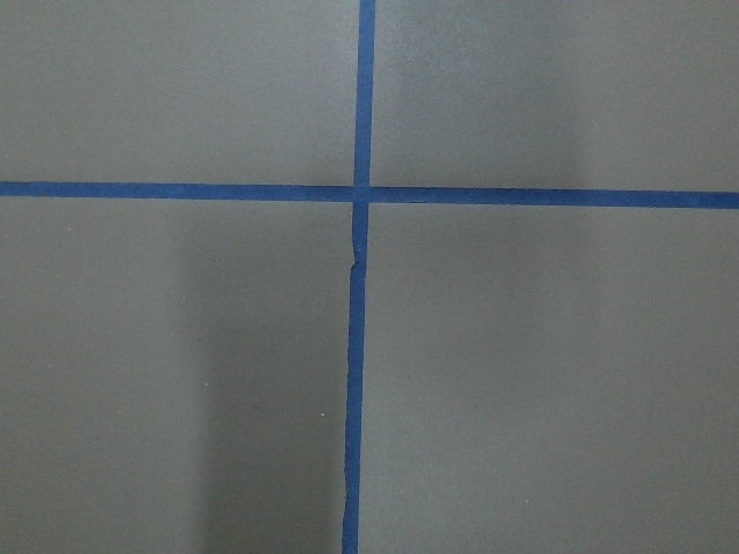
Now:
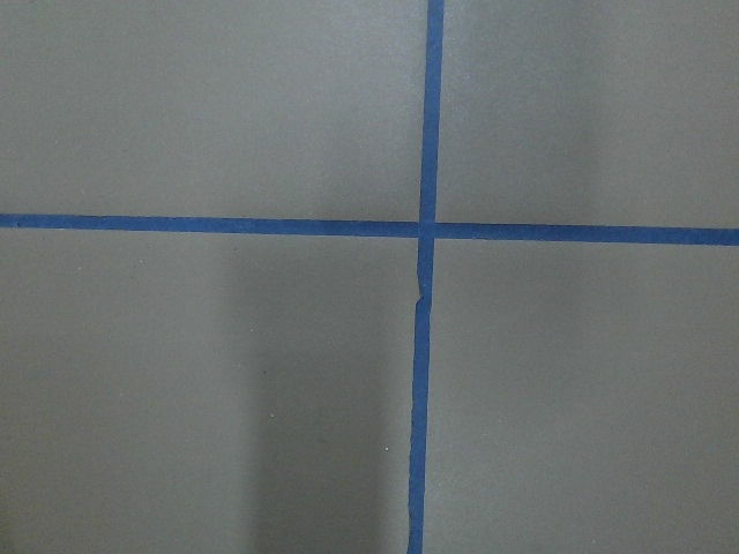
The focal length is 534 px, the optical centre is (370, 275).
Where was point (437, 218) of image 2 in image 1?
[371, 182]
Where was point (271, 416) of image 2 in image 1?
[206, 385]
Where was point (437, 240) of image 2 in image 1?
[371, 204]
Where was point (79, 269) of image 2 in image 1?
[5, 237]
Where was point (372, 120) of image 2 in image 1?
[306, 83]
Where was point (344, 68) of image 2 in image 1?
[277, 30]
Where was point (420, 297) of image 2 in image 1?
[355, 261]
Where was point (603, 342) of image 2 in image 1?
[535, 304]
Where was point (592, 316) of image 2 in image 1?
[525, 279]
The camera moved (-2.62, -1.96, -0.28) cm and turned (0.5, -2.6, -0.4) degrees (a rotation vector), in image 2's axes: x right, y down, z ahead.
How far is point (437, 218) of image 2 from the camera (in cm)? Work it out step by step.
Match in image 1: (371, 182)
Lens distortion: small
Corrected for the turn = (371, 182) rotated by (-0.5, 2.6, 0.4) degrees = (396, 187)
Shift in x = 396 - 437 = -41 px
Pixels from centre = 396 - 370 = 26 px
Depth = (focal length * move right - pixels from centre * move ahead) / shift = (534 * (-2.62) - 26 * (-0.28)) / (-41) = (-1399.08 - (-7.28)) / (-41) = -1391.8 / (-41) = 33.9 cm
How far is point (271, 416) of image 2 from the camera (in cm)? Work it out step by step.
Match in image 1: (206, 385)
Lens distortion: small
Corrected for the turn = (206, 385) rotated by (-0.5, 2.6, 0.4) degrees = (231, 387)
Shift in x = 231 - 271 = -40 px
Pixels from centre = 231 - 370 = -139 px
Depth = (focal length * move right - pixels from centre * move ahead) / shift = (534 * (-2.62) - (-139) * (-0.28)) / (-40) = (-1399.08 - 38.92) / (-40) = -1438 / (-40) = 36.0 cm
